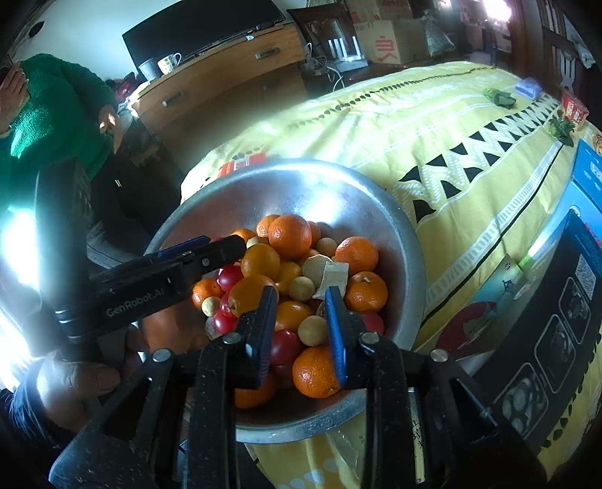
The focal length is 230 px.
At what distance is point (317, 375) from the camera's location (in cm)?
13.3

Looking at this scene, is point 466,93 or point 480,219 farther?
point 466,93

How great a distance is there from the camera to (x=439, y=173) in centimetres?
29.1

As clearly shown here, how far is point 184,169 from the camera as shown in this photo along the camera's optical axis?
103.6 cm

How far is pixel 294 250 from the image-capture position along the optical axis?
0.223m

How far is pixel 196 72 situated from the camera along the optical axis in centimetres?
70.1

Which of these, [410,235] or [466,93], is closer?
[410,235]

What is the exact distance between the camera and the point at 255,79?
0.875 metres

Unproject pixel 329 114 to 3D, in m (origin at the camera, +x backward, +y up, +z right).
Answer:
(-0.487, 0.295, 0.074)

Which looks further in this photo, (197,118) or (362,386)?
(197,118)

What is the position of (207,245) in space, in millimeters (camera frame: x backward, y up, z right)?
(-145, -4, -59)

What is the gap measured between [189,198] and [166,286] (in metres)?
0.197

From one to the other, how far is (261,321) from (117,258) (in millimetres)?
629

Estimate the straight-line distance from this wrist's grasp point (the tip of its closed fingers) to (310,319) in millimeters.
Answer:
37

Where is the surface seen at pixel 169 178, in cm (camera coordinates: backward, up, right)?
(-103.4, 31.5, -65.9)

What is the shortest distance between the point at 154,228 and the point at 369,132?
25.48 inches

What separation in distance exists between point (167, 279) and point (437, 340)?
0.191 metres

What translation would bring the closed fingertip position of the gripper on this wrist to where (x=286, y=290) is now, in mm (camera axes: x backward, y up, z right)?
(-69, -8, -11)

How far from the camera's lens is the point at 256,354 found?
71mm

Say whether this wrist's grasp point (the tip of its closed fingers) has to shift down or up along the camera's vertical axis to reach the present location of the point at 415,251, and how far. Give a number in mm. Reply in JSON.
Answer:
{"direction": "up", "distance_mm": 27}

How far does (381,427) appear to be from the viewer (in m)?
0.040

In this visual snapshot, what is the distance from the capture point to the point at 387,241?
0.193 meters

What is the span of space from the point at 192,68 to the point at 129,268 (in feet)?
3.122

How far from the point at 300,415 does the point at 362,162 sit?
345mm

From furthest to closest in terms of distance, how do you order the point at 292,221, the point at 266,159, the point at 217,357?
the point at 266,159 → the point at 292,221 → the point at 217,357

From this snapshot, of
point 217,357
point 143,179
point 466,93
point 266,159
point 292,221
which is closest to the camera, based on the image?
point 217,357

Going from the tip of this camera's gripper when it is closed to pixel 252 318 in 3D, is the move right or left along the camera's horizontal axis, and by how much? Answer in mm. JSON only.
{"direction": "left", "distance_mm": 20}
